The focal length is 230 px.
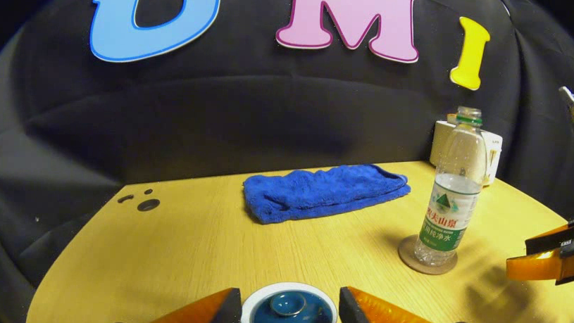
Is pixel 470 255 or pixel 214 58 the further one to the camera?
pixel 214 58

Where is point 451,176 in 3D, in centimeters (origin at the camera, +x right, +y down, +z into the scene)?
(17.6, 1.2, 19.7)

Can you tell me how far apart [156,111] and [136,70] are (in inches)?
4.58

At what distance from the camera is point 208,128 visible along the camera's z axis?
0.463m

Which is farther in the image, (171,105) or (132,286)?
(171,105)

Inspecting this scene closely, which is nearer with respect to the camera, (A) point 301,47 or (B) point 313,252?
(B) point 313,252

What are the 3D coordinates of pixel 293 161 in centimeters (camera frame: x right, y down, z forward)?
(1.5, 0.0, 55.2)

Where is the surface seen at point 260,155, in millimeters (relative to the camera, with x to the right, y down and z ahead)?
(-60, -17, 526)

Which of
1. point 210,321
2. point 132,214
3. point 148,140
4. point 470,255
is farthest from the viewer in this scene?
point 148,140

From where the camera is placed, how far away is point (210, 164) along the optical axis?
51.4cm

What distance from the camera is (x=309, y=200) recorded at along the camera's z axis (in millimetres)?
379

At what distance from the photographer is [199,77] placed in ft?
1.295

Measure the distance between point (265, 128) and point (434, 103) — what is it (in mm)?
470

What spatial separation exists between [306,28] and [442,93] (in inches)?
16.64

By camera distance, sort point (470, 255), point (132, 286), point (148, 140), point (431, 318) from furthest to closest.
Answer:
point (148, 140) > point (470, 255) > point (132, 286) > point (431, 318)

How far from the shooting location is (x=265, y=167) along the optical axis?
549mm

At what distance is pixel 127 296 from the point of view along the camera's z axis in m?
0.176

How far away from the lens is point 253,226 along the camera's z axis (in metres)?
0.352

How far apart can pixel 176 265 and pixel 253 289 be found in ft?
0.383

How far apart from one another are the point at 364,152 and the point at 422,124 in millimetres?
205

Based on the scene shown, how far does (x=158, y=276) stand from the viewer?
223mm

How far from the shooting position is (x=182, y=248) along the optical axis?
28.6 centimetres

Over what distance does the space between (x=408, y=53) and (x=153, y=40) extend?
0.545 metres
